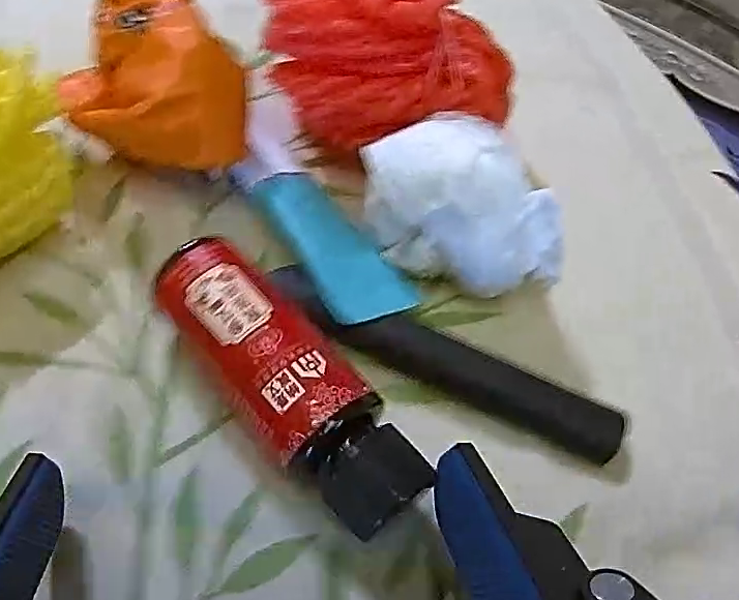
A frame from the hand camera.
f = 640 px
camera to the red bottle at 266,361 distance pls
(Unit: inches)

Roughly 4.8in from the viewpoint.

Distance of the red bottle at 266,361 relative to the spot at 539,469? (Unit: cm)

Looks like 6.6cm.

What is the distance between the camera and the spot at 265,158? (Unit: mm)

About 168mm from the camera.

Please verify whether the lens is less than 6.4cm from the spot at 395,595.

no

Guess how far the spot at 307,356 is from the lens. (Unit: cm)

Maybe 12.2cm.

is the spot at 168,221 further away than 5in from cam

yes

